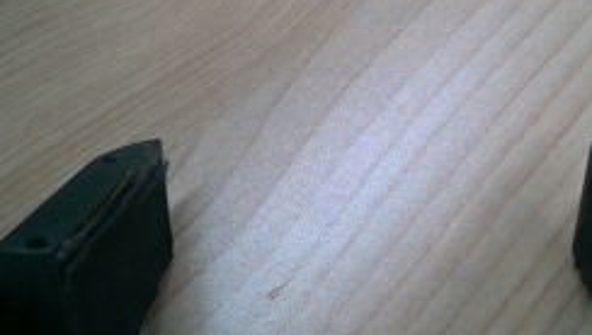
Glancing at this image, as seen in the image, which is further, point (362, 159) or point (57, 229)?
point (362, 159)

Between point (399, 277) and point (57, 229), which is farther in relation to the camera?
point (399, 277)

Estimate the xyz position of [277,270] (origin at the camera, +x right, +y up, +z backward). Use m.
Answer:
(-0.003, -0.020, -0.104)

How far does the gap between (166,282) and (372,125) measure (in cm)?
5.5

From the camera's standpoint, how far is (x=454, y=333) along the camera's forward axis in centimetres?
9.7

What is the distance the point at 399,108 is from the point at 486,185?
0.085 feet

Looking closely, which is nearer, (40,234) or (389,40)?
(40,234)

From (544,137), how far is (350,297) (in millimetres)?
57

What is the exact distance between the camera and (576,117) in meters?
0.117

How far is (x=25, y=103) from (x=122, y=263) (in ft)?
0.221

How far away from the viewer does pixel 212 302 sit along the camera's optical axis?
10.2cm

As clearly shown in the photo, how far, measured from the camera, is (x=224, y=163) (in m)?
0.115

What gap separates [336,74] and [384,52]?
1.4 centimetres

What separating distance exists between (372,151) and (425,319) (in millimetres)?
37

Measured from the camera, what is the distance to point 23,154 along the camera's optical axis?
0.387 ft

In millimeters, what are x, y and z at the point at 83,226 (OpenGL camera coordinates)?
(-26, -7, -67)

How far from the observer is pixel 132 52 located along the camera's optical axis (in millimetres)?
129

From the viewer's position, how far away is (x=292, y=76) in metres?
0.125

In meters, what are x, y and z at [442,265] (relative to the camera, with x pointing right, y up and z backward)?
(0.029, -0.019, -0.103)

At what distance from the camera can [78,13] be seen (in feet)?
0.444

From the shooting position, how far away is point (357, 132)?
0.117 m
